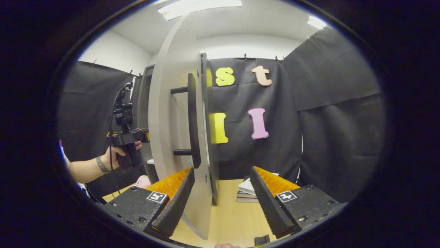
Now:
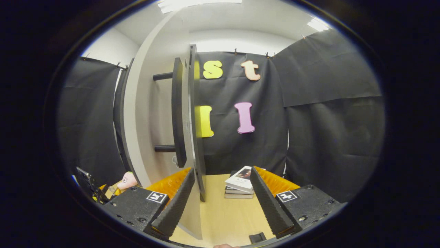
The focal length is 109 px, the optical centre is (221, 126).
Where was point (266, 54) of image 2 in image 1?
[276, 58]
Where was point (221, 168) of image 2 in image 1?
[235, 173]
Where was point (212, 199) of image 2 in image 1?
[224, 203]
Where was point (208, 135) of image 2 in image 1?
[222, 141]
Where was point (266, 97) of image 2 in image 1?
[279, 102]
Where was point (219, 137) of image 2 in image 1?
[233, 144]
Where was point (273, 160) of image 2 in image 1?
[287, 165]
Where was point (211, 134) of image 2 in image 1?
[226, 140]
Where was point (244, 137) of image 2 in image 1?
[259, 142]
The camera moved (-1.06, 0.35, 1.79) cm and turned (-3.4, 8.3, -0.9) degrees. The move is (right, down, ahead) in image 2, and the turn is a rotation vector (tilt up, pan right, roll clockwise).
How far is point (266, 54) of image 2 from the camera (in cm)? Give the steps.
Same point in image 1: (276, 58)
Lens distortion: too large to triangulate
Depth ~ 82.2 cm
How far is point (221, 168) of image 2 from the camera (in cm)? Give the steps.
Same point in image 1: (235, 173)
Lens distortion: too large to triangulate
Depth ~ 82.4 cm
